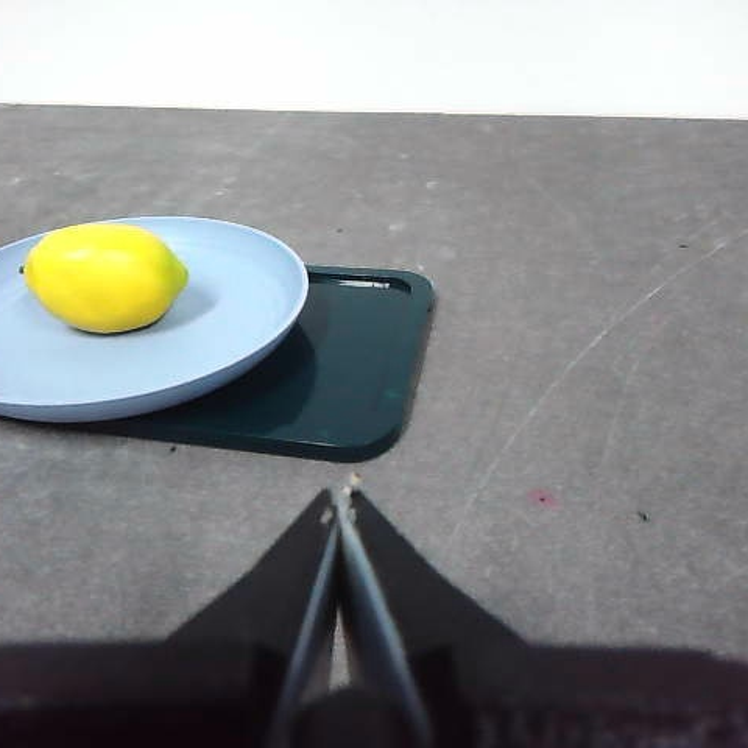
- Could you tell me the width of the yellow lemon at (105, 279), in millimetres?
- Around 64 millimetres, I'd say.
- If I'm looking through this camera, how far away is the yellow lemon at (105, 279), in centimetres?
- It's 34.2 centimetres away.
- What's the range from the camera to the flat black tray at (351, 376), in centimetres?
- The flat black tray at (351, 376) sits about 34.3 centimetres away.
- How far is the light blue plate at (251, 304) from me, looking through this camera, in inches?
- The depth is 15.2 inches.
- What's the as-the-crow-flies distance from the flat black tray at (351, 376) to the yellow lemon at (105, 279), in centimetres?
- 12.9 centimetres
